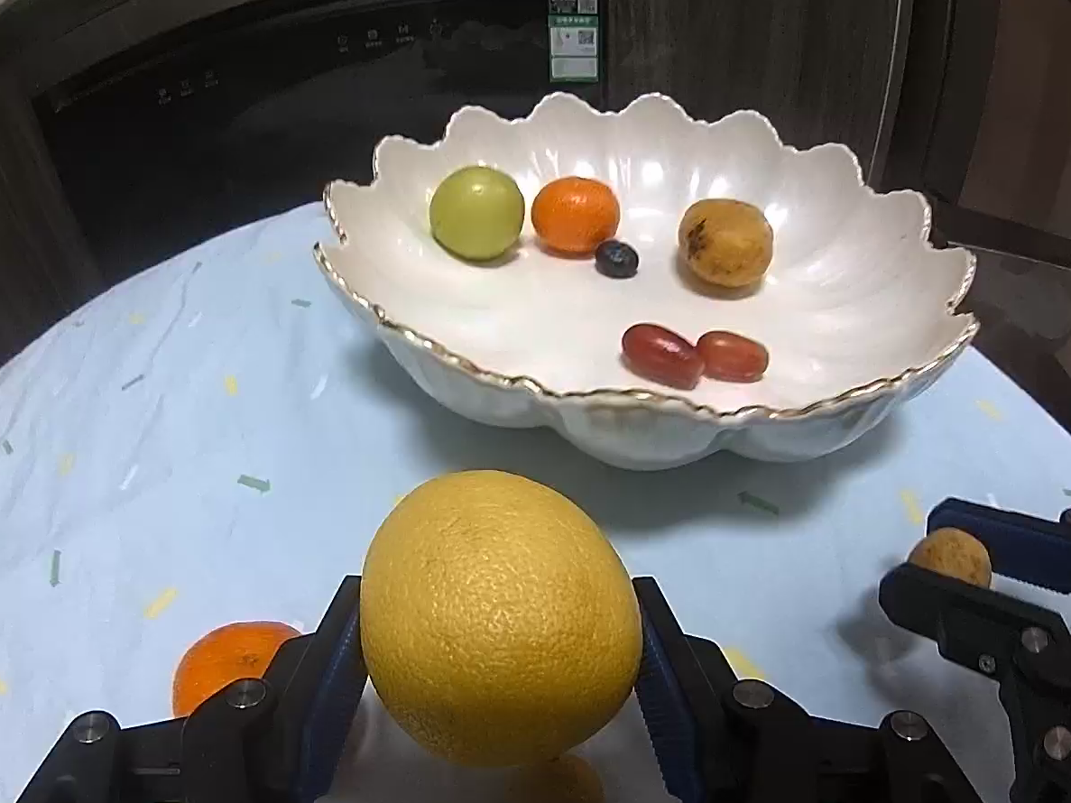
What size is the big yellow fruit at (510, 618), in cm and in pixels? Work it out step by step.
True size ≈ 4.9 cm
Edges: (360, 618), (640, 618)
Size in pixels = 640 − 360 = 280 px
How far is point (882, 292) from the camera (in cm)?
20.8
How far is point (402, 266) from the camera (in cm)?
24.2
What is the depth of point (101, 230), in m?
0.486
